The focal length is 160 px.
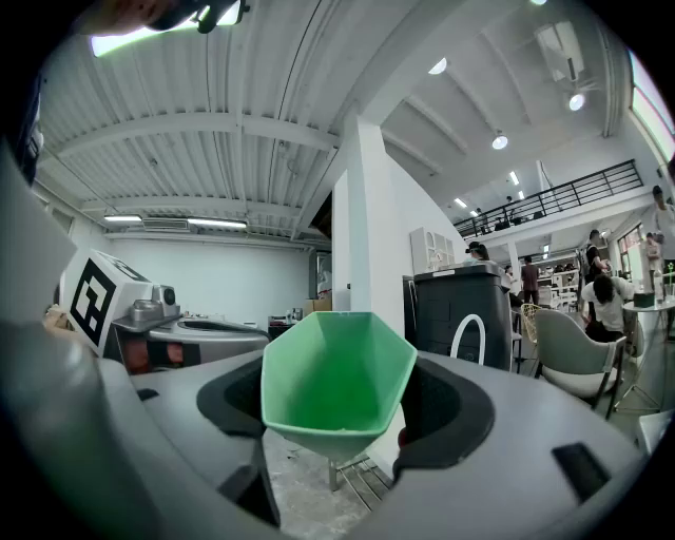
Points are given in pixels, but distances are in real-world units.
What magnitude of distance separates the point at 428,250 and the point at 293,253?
10.981ft

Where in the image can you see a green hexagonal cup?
(335, 390)

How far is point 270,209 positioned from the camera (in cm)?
280.5

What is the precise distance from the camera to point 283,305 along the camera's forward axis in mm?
3952

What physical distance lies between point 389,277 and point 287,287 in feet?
11.929

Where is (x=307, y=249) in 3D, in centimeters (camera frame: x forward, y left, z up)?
(446.1, 91.6, 60.0)

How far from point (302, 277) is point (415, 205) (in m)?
3.211

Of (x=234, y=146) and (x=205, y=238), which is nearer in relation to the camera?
(x=234, y=146)

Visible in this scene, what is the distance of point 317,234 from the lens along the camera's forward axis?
3854 mm

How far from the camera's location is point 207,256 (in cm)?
341.5

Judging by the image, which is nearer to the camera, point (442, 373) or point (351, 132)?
point (442, 373)

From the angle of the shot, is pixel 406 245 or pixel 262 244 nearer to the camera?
pixel 406 245

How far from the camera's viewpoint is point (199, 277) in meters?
3.268

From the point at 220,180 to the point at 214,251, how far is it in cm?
226.0

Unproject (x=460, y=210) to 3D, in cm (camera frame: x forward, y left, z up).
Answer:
(542.4, -498.8, 248.5)

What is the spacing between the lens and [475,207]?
4830 millimetres

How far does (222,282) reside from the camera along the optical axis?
348.3 cm

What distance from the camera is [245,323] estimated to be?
353.5 cm
